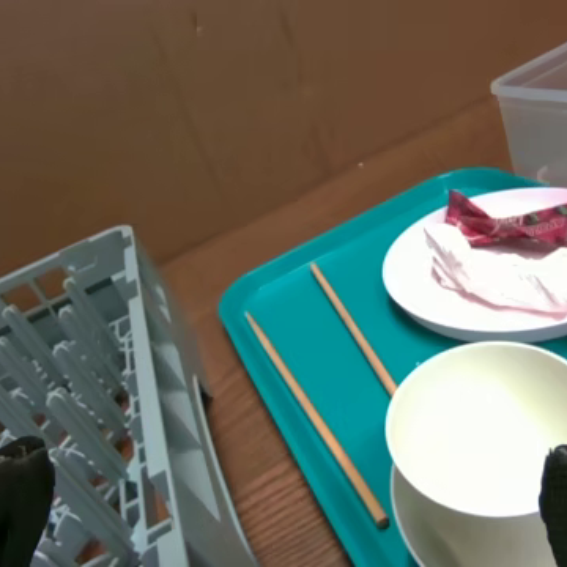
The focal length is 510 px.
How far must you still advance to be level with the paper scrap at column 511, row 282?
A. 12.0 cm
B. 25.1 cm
B.
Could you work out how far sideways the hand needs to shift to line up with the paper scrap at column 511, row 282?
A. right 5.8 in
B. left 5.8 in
A.
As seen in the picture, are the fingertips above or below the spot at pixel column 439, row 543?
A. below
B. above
B.
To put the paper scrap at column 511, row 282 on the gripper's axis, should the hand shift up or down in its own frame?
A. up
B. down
B.
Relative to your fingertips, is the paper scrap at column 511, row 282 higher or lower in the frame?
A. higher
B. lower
A.
